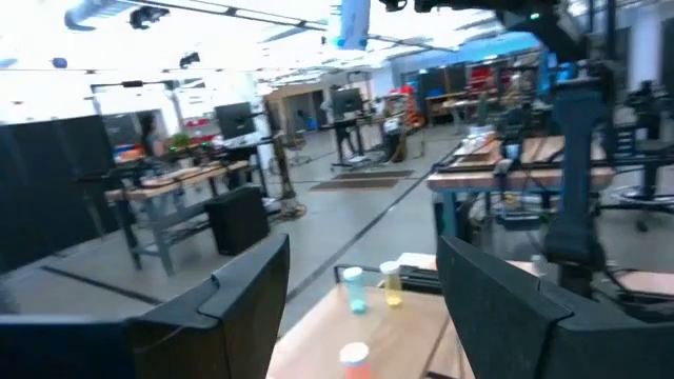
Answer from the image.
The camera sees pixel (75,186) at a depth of 412.6 cm.
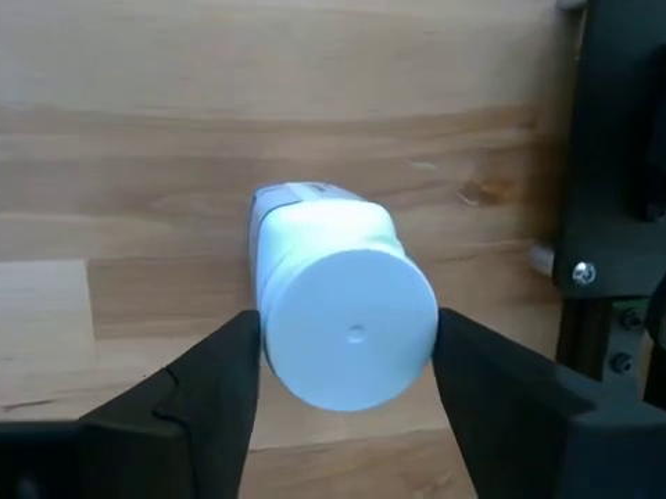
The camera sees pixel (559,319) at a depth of 22.0 cm.
